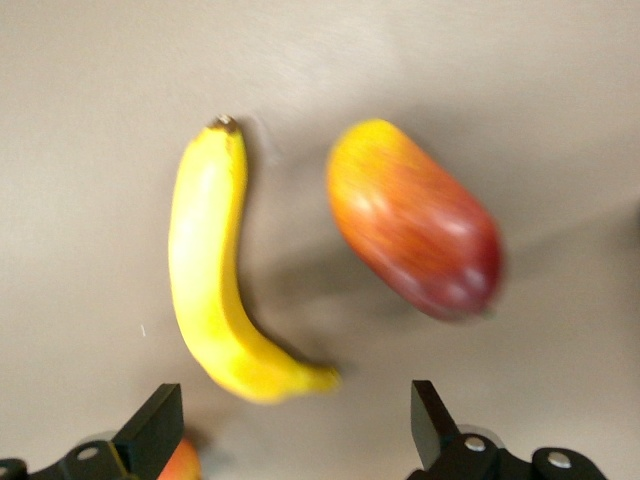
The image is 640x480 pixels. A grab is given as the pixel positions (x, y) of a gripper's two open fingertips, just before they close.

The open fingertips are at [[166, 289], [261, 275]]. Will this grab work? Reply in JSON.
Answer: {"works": true}

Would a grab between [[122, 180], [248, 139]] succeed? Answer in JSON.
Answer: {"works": false, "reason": "off_balance"}

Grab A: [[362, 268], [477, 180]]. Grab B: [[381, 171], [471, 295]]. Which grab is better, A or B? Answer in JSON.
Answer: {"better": "A", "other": "too_narrow"}

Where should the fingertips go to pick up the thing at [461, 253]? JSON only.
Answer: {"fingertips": [[358, 272], [474, 164]]}

